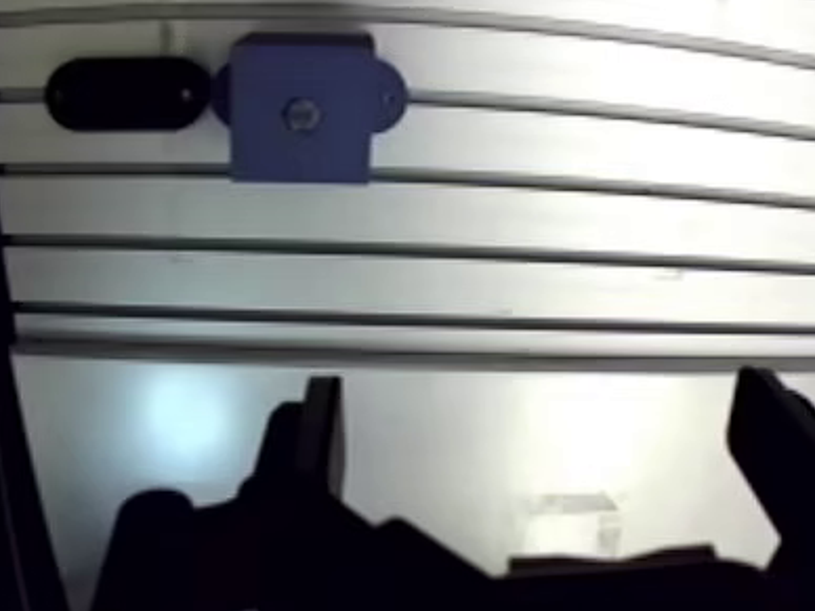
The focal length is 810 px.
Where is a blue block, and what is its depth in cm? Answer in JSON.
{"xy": [274, 143], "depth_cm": 41.7}
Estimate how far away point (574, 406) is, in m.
0.56
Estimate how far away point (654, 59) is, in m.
0.47
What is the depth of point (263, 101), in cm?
40.8
